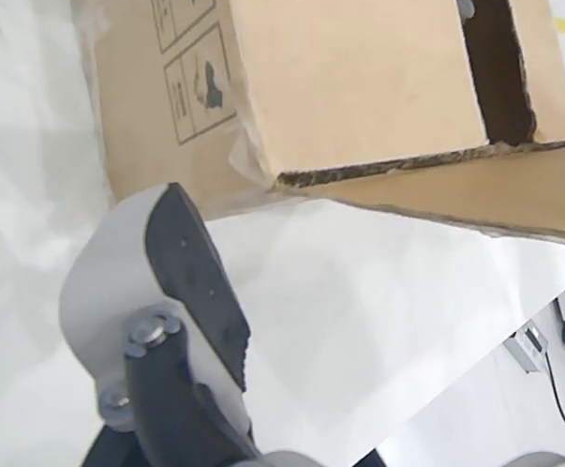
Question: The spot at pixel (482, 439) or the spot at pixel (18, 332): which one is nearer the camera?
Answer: the spot at pixel (18, 332)

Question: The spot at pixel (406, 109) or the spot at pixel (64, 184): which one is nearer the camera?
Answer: the spot at pixel (406, 109)

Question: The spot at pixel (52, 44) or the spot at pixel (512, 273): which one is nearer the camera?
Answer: the spot at pixel (52, 44)

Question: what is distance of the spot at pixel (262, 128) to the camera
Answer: 15.6 centimeters

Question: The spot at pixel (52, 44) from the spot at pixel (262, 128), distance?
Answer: 18.3 centimeters

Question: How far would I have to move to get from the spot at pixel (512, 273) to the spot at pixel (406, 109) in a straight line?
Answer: 43.3 centimeters

